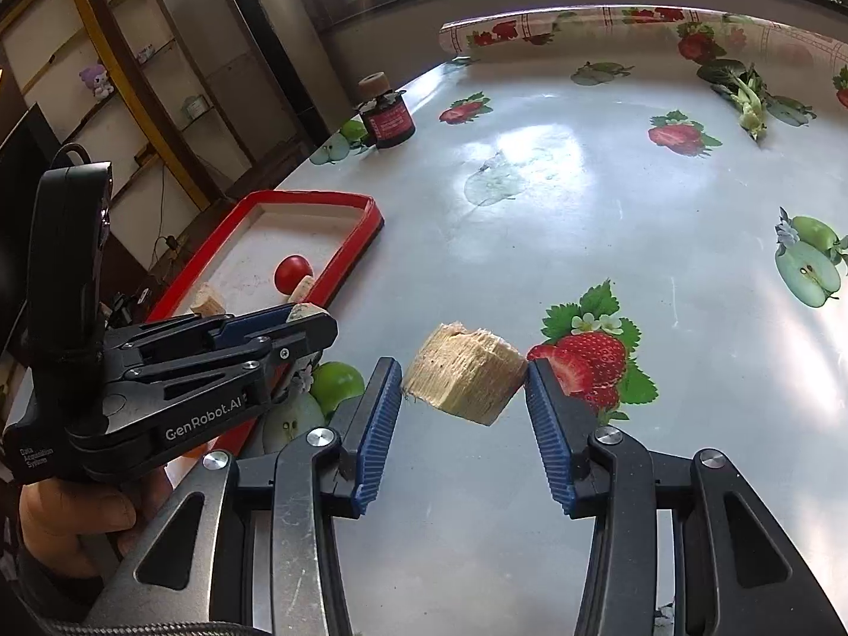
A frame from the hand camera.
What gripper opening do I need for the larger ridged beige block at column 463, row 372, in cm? about 3.4 centimetres
